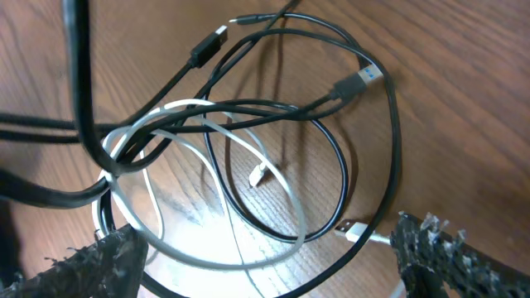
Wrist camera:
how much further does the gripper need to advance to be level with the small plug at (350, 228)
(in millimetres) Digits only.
83
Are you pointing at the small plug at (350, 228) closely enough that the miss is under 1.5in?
No.
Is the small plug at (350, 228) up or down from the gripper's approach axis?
down
